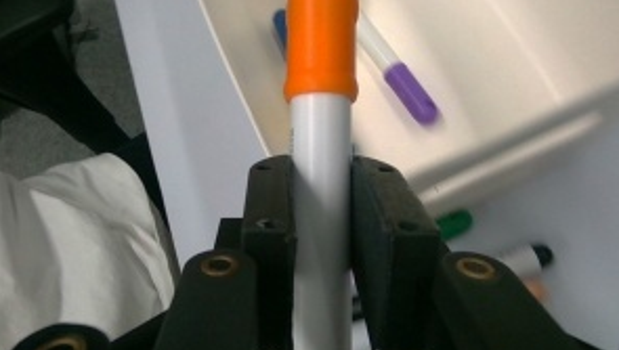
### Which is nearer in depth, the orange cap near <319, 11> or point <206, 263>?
Point <206, 263>

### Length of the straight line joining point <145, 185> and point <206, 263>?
Approx. 42.5 centimeters

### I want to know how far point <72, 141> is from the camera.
Approx. 126.1 centimeters

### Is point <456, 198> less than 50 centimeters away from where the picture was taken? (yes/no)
Yes

